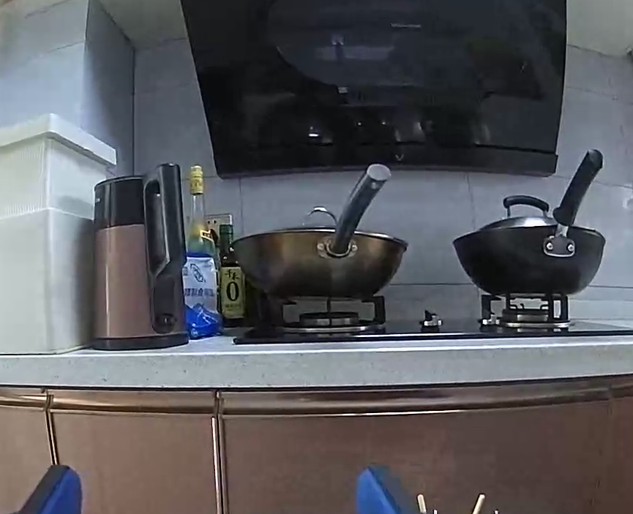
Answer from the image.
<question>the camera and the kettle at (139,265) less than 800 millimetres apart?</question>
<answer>yes</answer>
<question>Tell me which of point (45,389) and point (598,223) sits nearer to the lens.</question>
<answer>point (45,389)</answer>
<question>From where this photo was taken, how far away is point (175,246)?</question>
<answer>around 587 millimetres</answer>
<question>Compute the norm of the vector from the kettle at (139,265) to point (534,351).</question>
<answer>around 552 millimetres</answer>
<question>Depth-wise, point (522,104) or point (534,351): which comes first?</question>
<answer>point (534,351)</answer>
